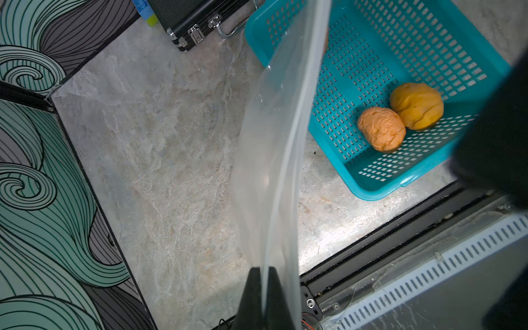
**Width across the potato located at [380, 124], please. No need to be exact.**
8 cm

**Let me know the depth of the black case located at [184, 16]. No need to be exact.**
38 cm

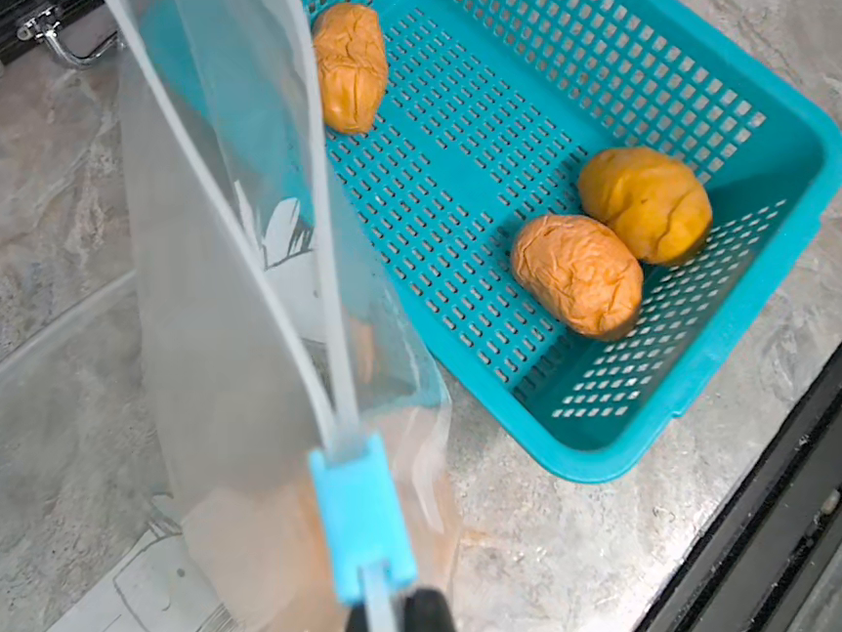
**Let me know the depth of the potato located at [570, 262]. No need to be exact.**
40 cm

